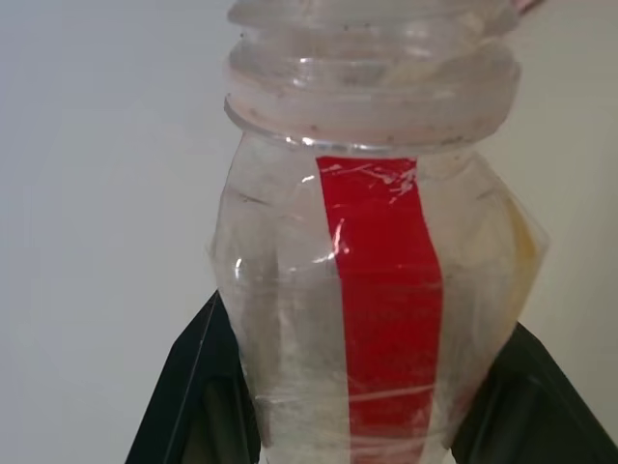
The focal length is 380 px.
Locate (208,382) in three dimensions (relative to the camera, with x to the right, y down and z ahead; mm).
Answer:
(-16, 24, 61)

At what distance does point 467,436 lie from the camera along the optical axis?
0.232ft

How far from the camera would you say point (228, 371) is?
2.45 inches

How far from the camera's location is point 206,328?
0.228 feet

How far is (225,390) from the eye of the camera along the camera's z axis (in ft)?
0.205

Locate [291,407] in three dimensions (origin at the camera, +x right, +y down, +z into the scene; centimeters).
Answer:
(-0.3, 3.0, 6.5)

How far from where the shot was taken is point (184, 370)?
63 mm

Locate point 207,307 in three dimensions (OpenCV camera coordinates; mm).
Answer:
(-20, 14, 74)

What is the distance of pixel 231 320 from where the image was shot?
2.63 inches

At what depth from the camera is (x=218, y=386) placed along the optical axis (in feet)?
0.202

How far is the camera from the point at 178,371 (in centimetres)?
6.3

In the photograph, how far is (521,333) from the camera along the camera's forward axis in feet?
0.240
